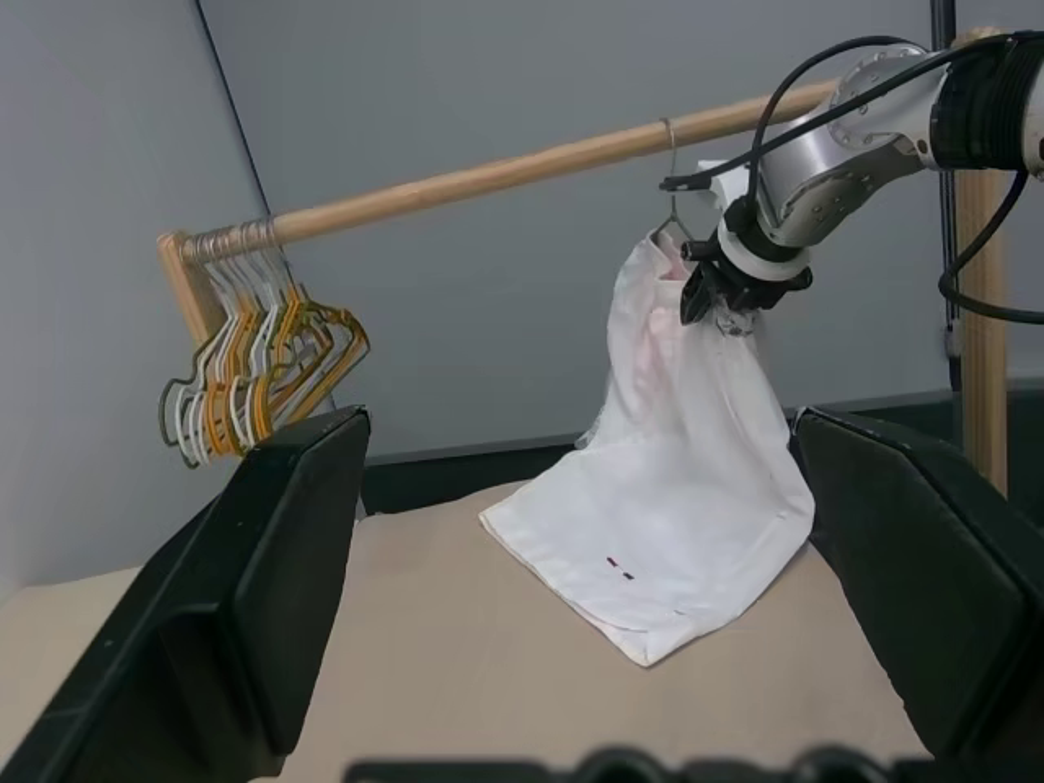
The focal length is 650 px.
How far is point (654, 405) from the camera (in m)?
0.599
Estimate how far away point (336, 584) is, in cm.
8.5
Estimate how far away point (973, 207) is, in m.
0.458
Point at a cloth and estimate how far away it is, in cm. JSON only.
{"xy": [661, 526], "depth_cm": 53.6}
